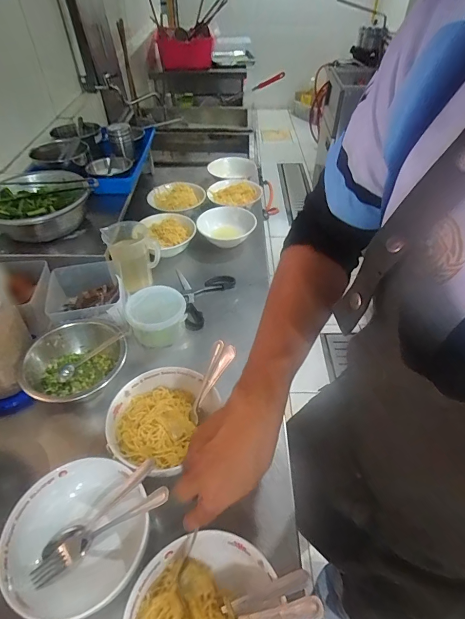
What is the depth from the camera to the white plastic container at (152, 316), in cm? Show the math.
Opposite edges: (155, 285), (155, 348)
True size across the view ≈ 12.5 cm
Size in the image = 348 - 285 = 63 px
Focal length ≈ 370 px
Depth = focal length · true size / size in the image = 370 · 12.5 / 63 = 73.4 cm
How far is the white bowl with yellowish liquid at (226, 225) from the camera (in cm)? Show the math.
Opposite edges: (196, 225), (257, 225)
True size across the view ≈ 16.1 cm
Size in the image = 257 - 196 = 61 px
Depth = focal length · true size / size in the image = 370 · 16.1 / 61 = 97.7 cm
